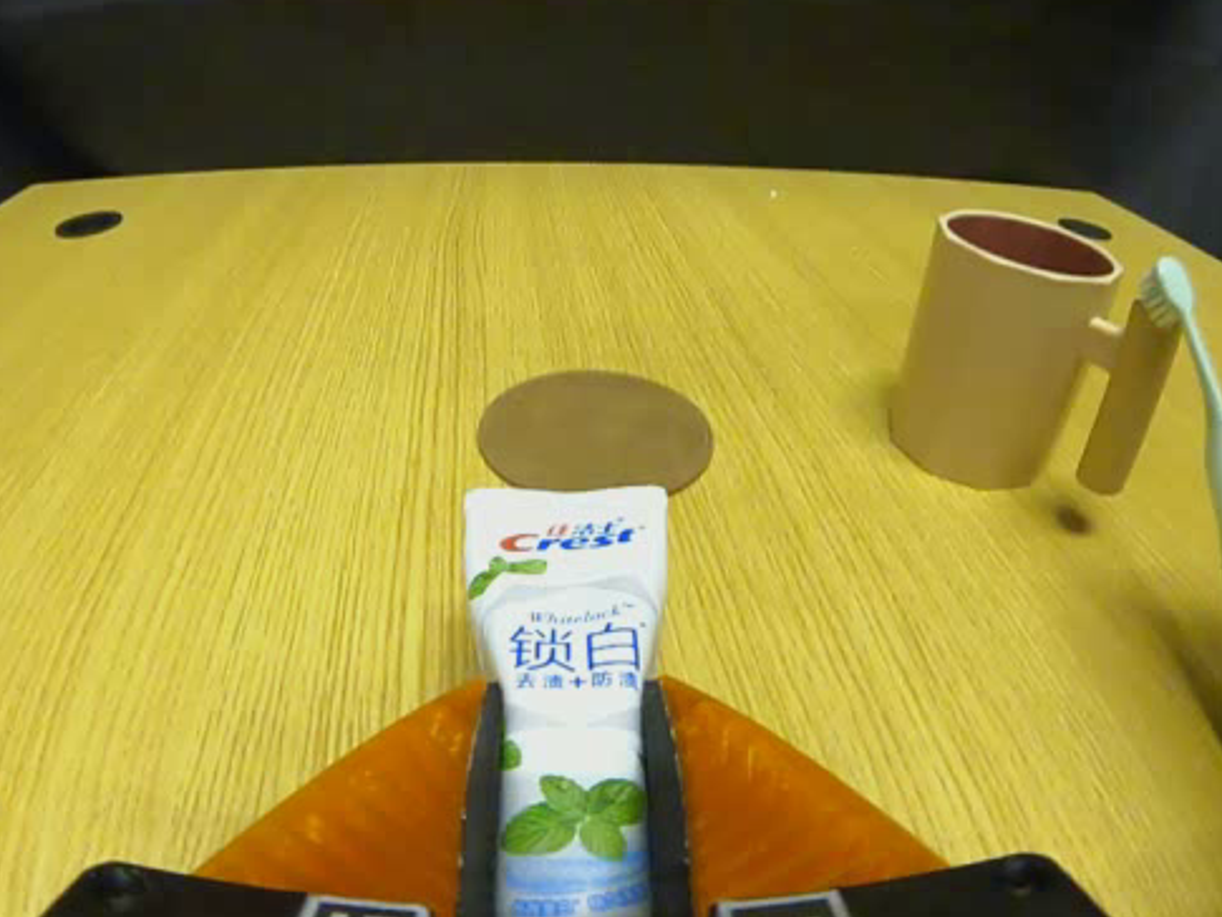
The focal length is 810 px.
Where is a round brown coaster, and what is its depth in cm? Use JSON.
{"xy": [580, 432], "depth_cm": 31.9}
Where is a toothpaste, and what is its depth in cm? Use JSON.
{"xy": [558, 545], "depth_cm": 16.8}
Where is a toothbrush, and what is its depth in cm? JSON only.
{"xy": [1162, 301], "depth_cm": 19.8}
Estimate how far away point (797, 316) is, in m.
0.42
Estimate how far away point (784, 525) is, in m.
0.27
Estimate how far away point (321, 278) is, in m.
0.45
